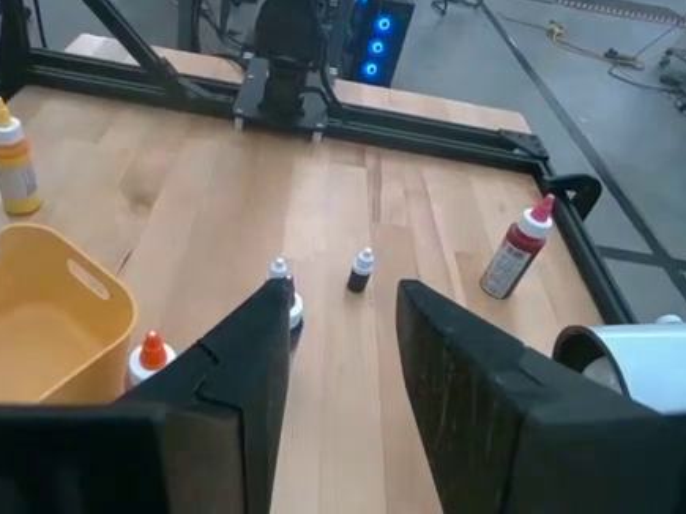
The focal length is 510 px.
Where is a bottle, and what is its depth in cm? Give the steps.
Pixel: (529, 232)
Endpoints: (487, 293), (553, 197)
Size in the image = sqrt((553 - 487)**2 + (293 - 197)**2) = 116 px
Physical size ~ 11.5 cm
Depth = focal length * physical size / size in the image = 510 * 11.5 / 116 = 50.6 cm
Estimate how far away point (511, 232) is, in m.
0.491
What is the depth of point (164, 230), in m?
0.519
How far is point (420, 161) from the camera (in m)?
0.700
